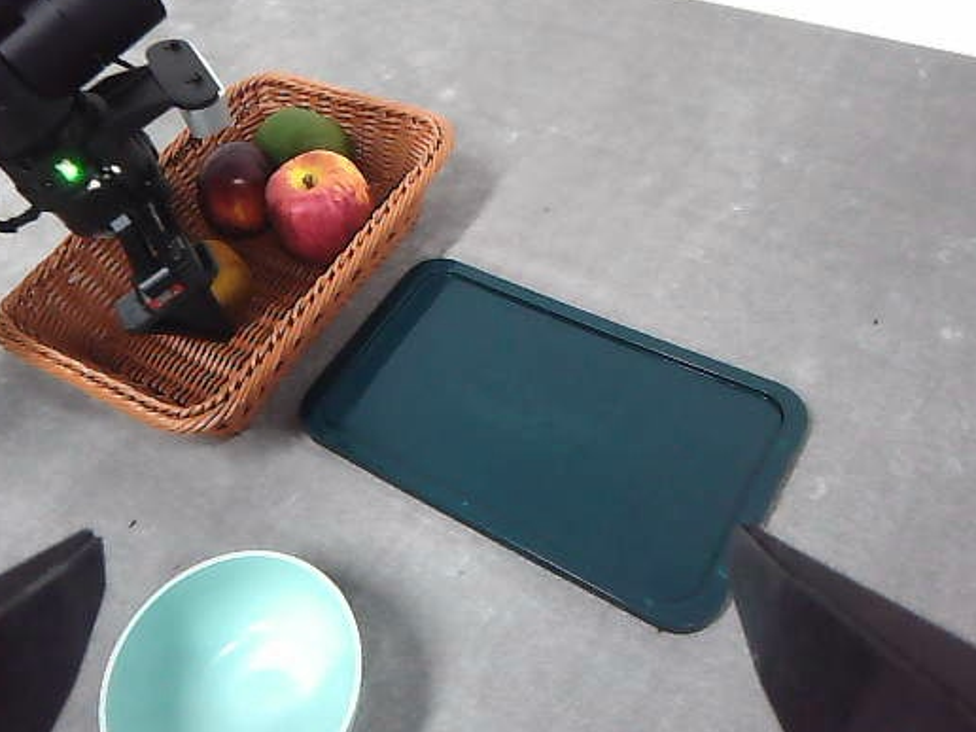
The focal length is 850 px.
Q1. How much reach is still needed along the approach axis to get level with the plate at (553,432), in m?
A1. 0.343 m.

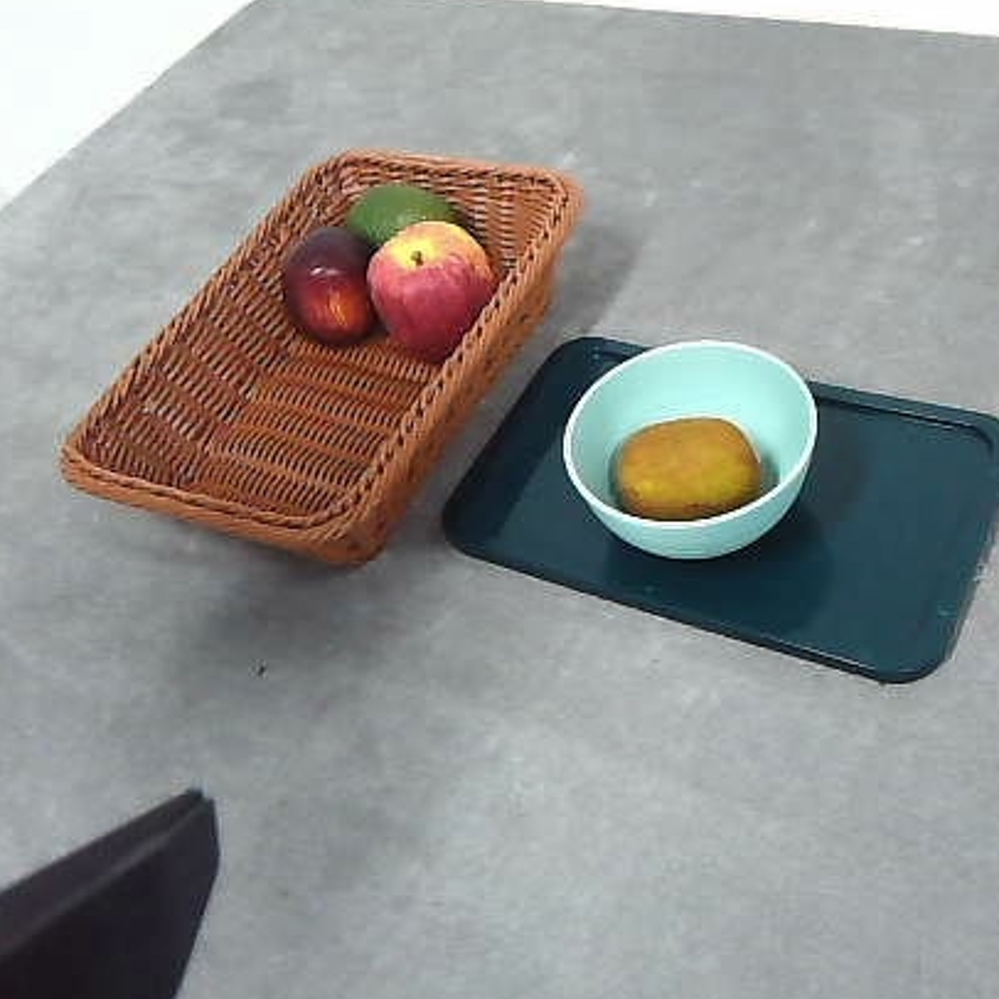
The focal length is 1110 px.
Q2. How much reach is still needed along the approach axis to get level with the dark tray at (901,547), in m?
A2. 0.390 m.

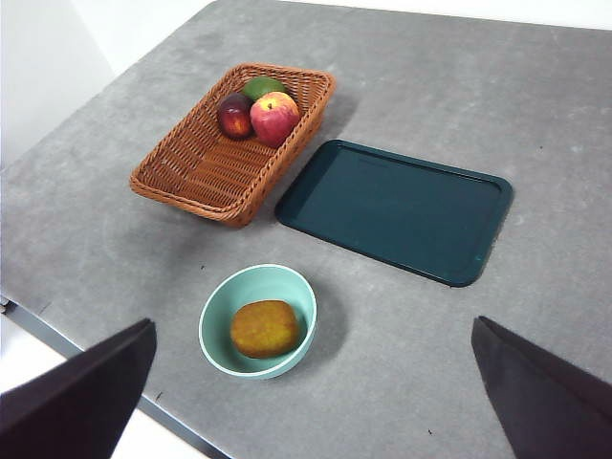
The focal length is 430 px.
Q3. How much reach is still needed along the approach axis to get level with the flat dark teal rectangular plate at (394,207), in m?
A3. 0.408 m.

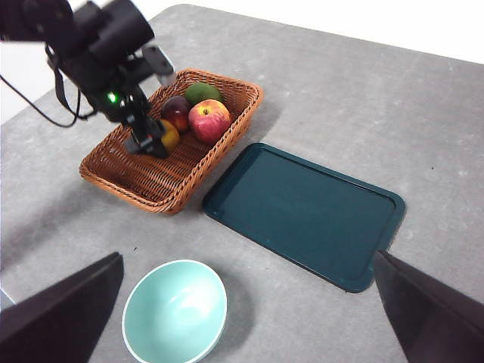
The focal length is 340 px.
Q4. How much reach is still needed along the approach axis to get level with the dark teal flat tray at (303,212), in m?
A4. 0.342 m.

